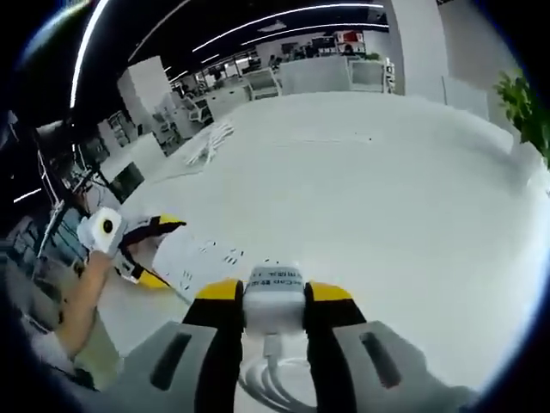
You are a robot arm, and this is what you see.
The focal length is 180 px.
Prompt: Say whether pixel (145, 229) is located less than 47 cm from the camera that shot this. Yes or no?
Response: Yes.

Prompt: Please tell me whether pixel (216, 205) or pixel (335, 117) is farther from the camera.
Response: pixel (335, 117)

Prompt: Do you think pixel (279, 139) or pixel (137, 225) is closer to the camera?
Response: pixel (137, 225)

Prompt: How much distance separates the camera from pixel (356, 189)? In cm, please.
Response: 26.2

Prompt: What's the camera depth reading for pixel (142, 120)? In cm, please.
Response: 318.9

